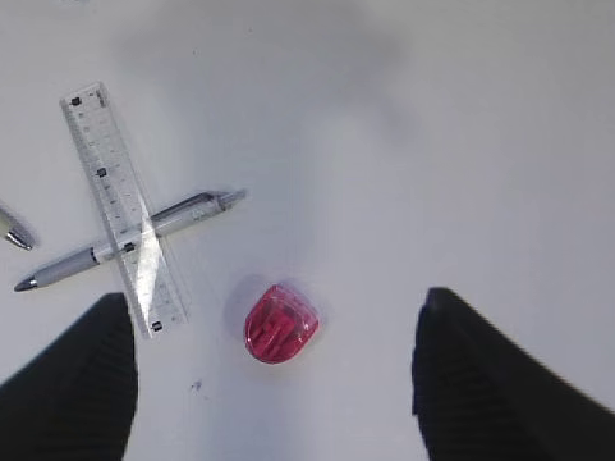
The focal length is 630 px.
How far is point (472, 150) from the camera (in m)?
0.373
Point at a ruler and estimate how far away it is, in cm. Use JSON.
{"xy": [152, 293], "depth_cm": 38.5}
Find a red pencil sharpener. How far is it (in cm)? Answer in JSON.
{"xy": [283, 322], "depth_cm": 36.5}
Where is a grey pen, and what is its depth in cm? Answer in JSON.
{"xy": [201, 206], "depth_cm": 38.0}
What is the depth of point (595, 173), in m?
0.365
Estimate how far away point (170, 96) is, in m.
0.393
